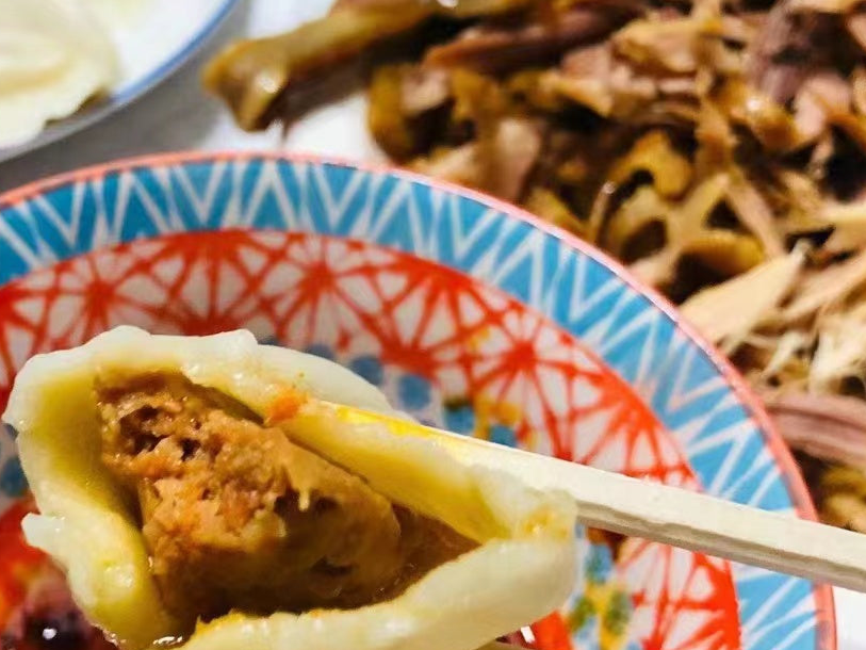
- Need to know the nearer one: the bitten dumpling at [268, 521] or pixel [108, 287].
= bitten dumpling at [268, 521]
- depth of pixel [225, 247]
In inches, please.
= 8.6
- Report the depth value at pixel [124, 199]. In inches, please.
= 8.4
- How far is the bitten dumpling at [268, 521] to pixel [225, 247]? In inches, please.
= 2.8
